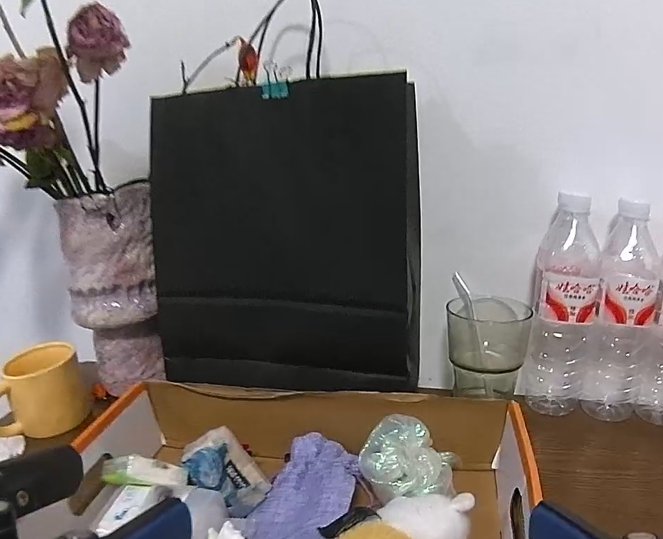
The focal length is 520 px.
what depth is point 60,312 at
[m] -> ~0.716 m.
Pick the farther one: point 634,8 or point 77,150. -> Point 77,150.
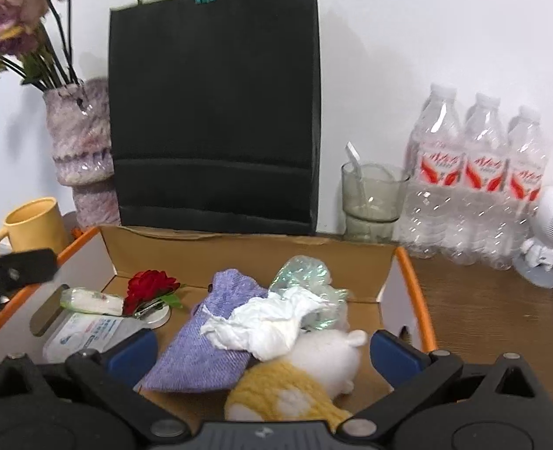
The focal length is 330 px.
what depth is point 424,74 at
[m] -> ~0.356 m.
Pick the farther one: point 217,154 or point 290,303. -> Point 217,154.
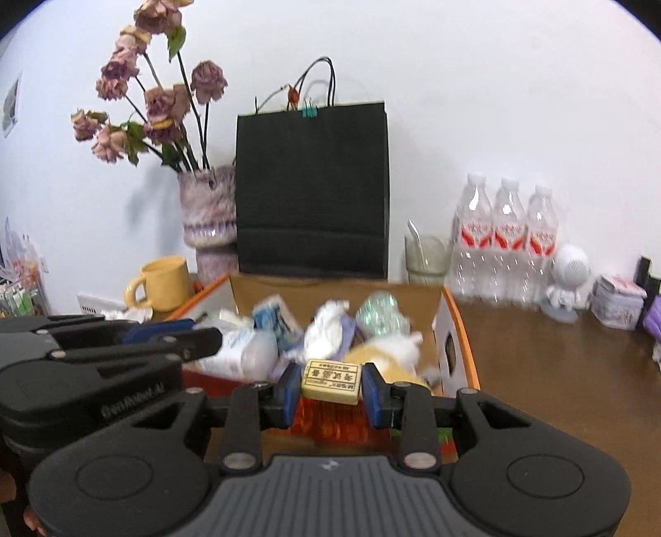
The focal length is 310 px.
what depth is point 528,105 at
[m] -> ~0.379 m.
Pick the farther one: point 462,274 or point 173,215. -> Point 173,215.
